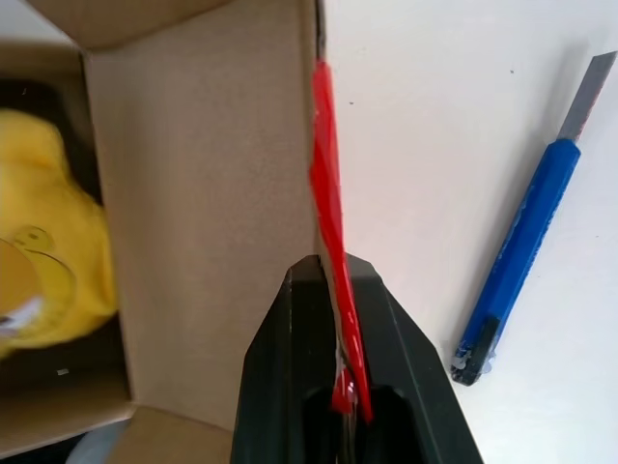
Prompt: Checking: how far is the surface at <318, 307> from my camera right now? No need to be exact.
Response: 3 in

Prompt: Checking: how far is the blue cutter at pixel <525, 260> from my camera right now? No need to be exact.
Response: 7 in

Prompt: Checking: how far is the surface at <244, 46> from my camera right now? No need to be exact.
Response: 4 in

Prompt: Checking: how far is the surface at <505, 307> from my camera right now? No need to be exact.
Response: 7 in

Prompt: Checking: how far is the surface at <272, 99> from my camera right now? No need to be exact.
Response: 4 in

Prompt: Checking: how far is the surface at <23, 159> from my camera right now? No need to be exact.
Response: 6 in

